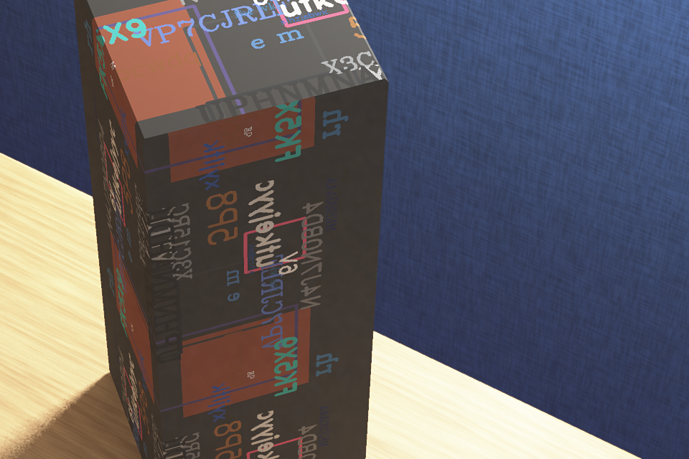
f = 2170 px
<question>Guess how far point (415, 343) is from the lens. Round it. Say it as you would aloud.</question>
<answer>one hundred forty-one centimetres</answer>
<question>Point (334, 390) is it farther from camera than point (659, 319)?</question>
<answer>no</answer>
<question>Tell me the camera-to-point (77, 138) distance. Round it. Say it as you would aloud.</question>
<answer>one hundred forty-five centimetres</answer>
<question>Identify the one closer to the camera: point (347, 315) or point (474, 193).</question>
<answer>point (347, 315)</answer>
